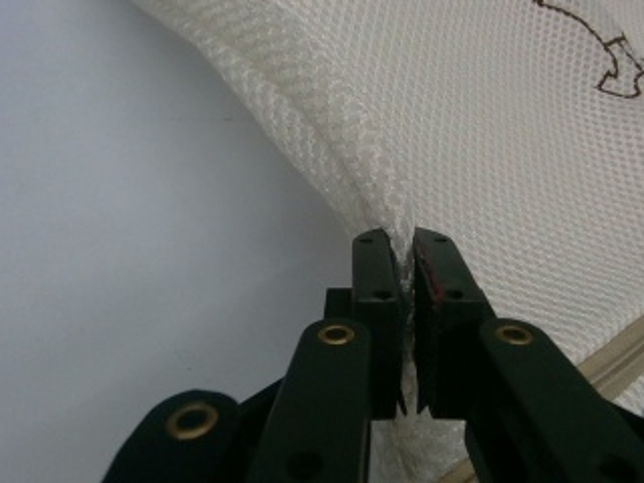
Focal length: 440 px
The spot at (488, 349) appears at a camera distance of 6.8 centimeters.
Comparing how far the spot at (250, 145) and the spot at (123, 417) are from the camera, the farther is the spot at (250, 145).
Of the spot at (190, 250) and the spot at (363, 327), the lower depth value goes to the spot at (363, 327).
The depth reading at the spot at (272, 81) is 14.3 centimeters.
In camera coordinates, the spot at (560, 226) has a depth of 18.1 centimeters.
